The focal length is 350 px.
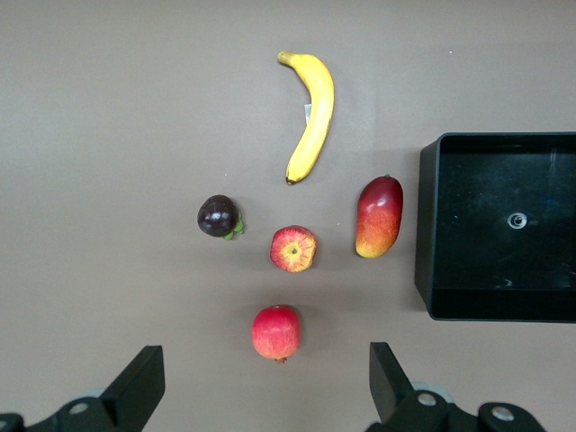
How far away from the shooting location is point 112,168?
0.551 meters

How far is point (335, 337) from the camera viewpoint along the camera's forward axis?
1.861 feet

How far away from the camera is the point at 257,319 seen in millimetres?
525

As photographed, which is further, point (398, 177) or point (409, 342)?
point (409, 342)

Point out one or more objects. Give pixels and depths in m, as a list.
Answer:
- pomegranate [277,332]: 0.505 m
- box [432,225]: 0.422 m

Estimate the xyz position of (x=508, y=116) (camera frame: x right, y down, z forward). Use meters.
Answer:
(0.317, -0.150, 0.503)

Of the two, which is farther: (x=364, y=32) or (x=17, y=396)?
(x=17, y=396)

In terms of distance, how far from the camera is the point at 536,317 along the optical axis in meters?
0.439

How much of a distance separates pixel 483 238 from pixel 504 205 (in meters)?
0.058

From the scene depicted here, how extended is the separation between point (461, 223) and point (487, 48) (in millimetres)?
253

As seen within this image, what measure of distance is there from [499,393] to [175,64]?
730 millimetres

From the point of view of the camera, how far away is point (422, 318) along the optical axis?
21.80 inches

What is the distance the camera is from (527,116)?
1.643 ft

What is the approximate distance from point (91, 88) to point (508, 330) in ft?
2.477

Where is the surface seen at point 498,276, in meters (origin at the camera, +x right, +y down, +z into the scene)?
(0.320, 0.088, 0.534)

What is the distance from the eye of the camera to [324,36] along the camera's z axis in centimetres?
50.2

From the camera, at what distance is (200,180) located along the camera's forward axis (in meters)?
0.544
